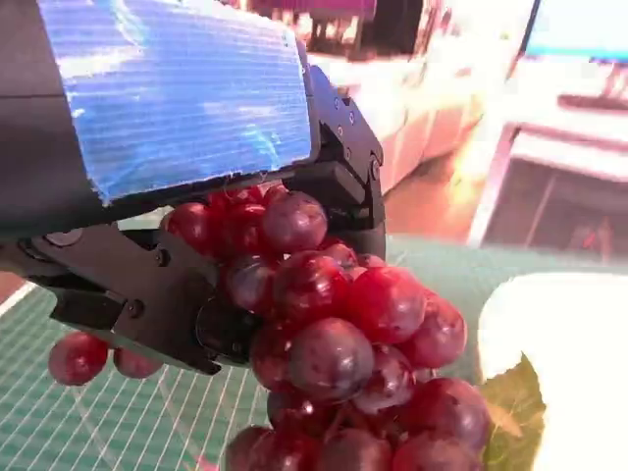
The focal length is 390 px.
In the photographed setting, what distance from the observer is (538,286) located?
254 millimetres

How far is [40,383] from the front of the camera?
0.22 meters

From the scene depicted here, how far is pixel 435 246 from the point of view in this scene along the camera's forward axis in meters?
0.40

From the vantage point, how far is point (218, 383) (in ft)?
0.75

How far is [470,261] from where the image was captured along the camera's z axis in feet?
1.25

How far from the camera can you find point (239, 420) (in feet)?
0.68

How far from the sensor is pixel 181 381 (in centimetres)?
22.7

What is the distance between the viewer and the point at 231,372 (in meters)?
0.24

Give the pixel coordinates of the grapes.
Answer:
[339, 343]
